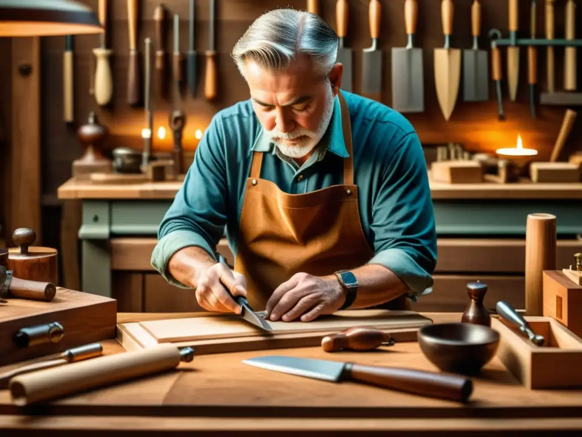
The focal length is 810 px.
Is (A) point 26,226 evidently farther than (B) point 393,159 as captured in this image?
Yes

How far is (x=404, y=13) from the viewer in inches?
175

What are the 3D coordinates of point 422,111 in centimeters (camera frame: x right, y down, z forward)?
(73, -59, 451)

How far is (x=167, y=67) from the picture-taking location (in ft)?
15.1

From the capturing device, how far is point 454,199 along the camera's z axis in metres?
3.98

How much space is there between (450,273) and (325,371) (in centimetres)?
248

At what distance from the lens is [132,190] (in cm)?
395

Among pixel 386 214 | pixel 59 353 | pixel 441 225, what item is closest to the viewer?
pixel 59 353

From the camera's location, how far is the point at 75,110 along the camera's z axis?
464 centimetres

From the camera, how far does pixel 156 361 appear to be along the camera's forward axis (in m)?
1.61

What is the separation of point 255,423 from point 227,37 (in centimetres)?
343

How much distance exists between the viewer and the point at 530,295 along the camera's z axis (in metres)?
2.10

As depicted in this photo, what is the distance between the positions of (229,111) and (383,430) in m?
1.54

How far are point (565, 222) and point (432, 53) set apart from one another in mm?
1228

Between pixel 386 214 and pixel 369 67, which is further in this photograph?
pixel 369 67

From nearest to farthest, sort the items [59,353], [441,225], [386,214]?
[59,353] → [386,214] → [441,225]

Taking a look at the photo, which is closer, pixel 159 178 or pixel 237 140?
pixel 237 140

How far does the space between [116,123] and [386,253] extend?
2.74 meters

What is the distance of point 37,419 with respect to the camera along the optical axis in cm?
143

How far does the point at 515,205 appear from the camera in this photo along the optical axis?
13.1 feet

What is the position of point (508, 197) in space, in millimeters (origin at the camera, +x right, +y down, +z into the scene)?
(1059, -104, 3961)

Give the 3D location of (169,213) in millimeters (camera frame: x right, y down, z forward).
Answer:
(-377, -17, 2514)

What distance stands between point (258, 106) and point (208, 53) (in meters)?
2.29
